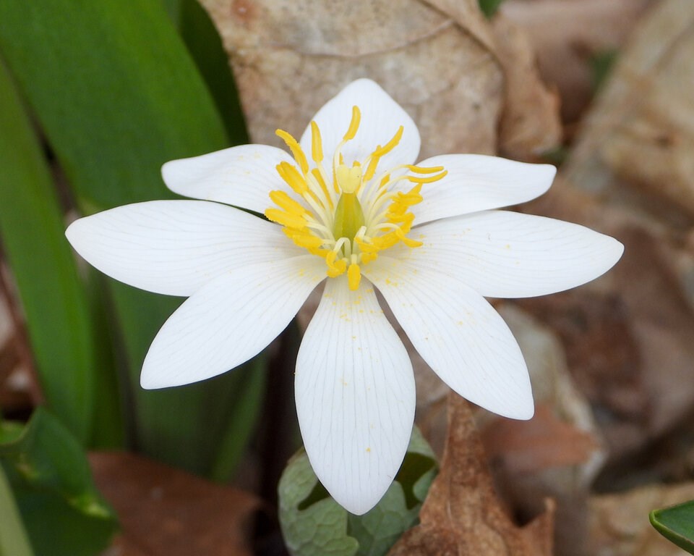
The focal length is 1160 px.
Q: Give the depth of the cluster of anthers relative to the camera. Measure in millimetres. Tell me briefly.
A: Around 103 mm.
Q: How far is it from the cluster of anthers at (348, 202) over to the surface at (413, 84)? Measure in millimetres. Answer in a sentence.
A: It comes to 23 mm.
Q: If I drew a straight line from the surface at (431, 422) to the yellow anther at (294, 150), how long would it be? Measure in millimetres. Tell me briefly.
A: Approximately 34 mm.
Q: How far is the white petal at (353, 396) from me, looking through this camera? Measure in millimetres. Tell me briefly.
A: Approximately 92 mm.
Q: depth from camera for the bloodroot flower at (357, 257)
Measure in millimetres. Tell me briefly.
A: 102 mm or so.
